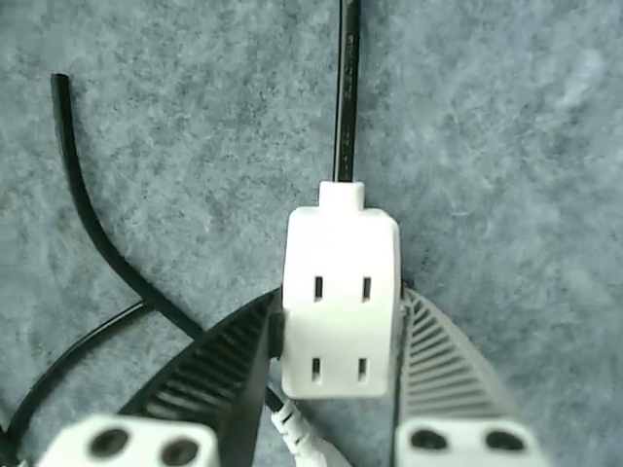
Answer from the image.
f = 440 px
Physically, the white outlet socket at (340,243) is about 5.7 centimeters in length.
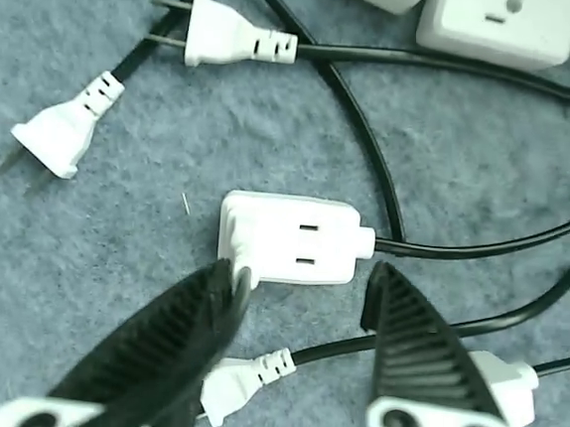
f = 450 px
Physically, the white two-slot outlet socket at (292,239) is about 5.7 centimeters in length.
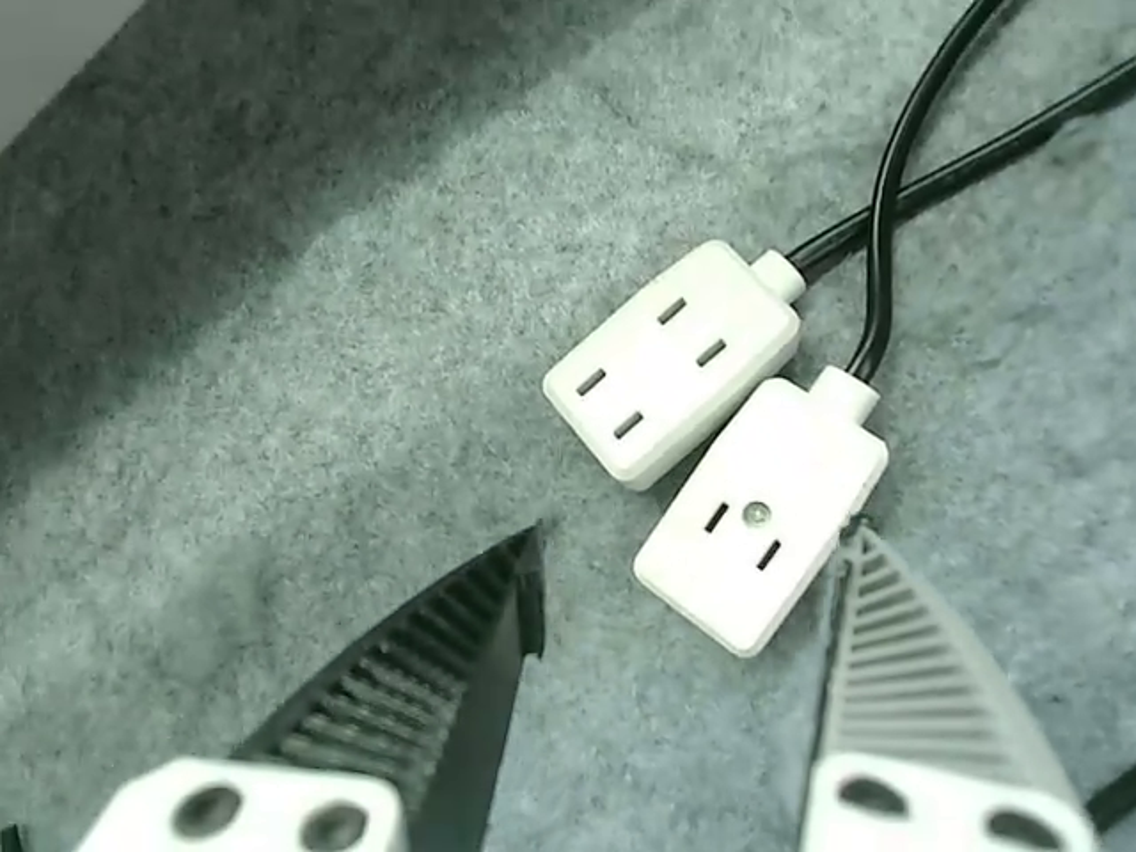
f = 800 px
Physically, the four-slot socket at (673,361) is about 5.7 centimeters in length.
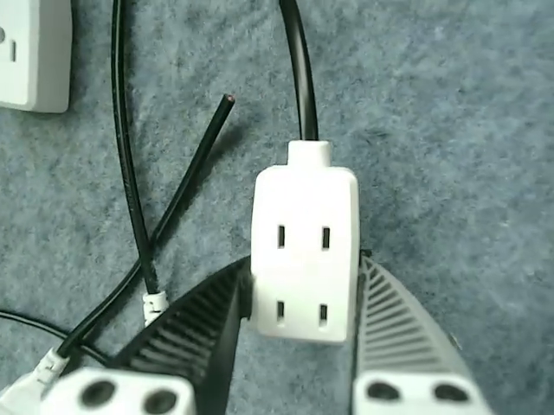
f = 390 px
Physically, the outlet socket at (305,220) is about 5.5 centimeters in length.
